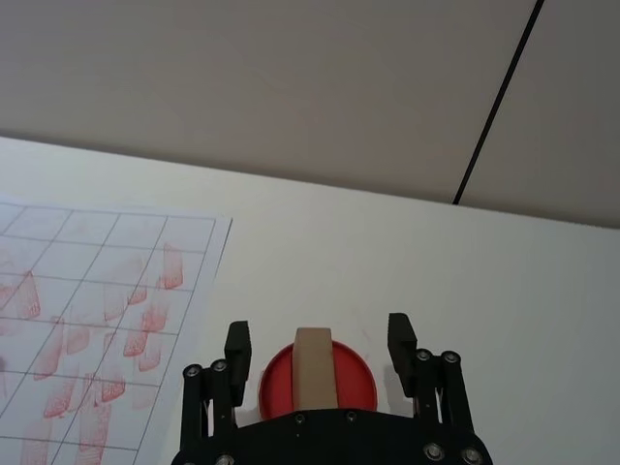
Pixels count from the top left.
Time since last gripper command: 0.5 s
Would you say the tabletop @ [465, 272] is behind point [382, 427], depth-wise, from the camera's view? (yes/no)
yes

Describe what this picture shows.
A black gripper is positioned around a round red object with a tan block on it, on a white table beside a gridded sheet covered in red marks.

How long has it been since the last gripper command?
It has been 0.5 seconds since the last gripper command.

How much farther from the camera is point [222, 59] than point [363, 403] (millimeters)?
61

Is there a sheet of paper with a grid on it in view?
Yes, on the left.

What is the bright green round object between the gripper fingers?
The round object is red, not green.

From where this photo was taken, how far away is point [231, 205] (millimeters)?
312

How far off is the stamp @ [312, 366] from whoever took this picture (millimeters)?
185

